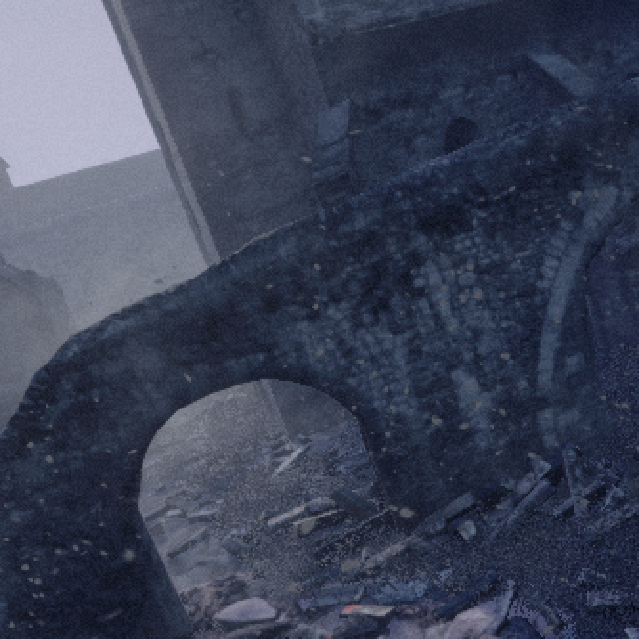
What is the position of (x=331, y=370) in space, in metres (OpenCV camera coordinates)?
(0.18, 0.61, 7.18)

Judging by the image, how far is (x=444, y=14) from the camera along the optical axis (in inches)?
423

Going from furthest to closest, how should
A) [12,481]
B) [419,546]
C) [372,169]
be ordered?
[372,169]
[419,546]
[12,481]

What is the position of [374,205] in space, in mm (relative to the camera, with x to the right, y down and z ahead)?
(675, -1325, 7260)

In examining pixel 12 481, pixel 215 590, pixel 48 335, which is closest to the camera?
pixel 12 481

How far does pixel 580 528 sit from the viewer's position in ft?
20.9

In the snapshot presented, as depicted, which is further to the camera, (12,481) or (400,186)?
(400,186)

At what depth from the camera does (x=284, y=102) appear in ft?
43.3

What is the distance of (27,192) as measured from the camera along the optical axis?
48.0 m

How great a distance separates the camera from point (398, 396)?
7.38 m

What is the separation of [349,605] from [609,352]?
8.12 meters

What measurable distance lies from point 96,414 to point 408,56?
8.35 m

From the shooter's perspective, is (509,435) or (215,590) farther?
(215,590)

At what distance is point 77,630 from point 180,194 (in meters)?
10.6

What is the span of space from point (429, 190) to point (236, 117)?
686cm

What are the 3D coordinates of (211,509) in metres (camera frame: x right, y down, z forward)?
(-1.93, 3.54, 11.48)

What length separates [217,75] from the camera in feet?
42.2

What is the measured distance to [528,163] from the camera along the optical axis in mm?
7465

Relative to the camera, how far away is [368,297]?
284 inches

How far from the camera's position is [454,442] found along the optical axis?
758 centimetres

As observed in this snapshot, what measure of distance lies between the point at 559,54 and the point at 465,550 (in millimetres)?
9741

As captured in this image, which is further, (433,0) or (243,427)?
(243,427)

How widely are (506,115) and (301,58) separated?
4045 mm
